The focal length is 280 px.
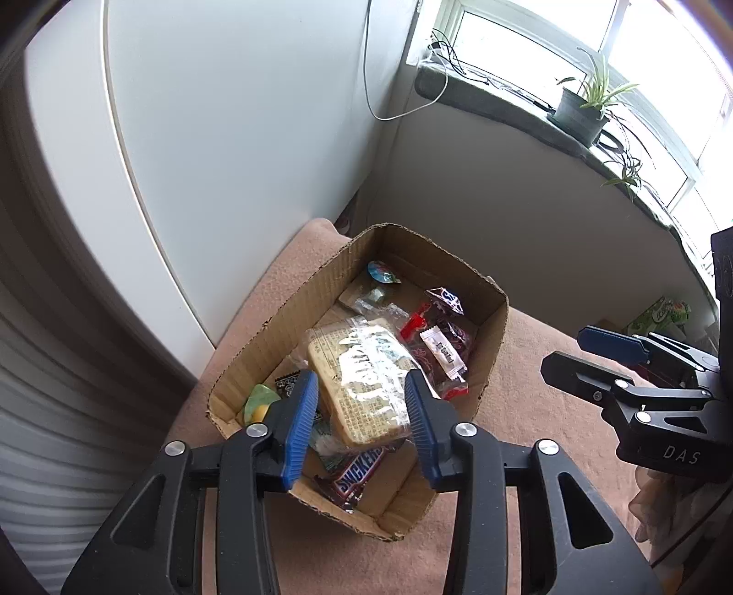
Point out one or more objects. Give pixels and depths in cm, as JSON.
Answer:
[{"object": "wrapped bread", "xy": [362, 389], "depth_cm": 19.9}]

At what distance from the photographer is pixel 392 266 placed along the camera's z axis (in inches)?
13.14

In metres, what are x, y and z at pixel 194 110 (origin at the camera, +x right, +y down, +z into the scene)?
(-0.096, -0.112, 0.112)

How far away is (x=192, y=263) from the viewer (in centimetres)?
17.7

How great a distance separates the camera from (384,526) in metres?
0.164

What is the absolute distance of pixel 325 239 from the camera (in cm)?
34.9

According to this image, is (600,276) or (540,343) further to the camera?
(600,276)

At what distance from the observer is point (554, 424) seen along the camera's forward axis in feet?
0.856

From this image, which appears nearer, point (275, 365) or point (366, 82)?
point (275, 365)

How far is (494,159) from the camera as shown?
54.8 cm

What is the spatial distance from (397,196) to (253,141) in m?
0.603

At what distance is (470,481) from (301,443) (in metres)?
0.053

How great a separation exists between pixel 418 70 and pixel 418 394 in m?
0.652

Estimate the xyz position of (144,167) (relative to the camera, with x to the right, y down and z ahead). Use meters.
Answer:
(-0.111, -0.071, 0.099)

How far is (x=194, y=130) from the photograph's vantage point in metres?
0.121

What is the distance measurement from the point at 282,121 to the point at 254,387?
0.240 meters

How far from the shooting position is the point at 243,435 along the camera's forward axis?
7.3cm

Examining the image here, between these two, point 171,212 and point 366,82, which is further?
point 366,82
